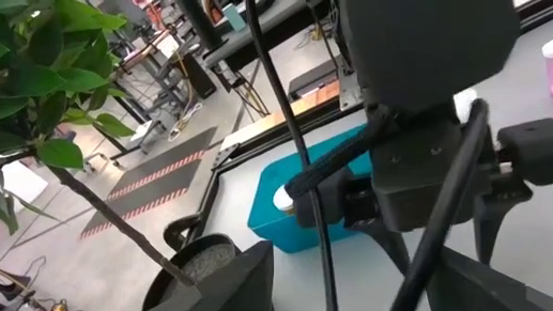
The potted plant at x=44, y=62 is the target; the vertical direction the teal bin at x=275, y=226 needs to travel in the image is up.
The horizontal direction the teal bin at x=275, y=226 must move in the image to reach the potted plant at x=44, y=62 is left.
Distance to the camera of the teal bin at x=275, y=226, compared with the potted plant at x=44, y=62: farther.
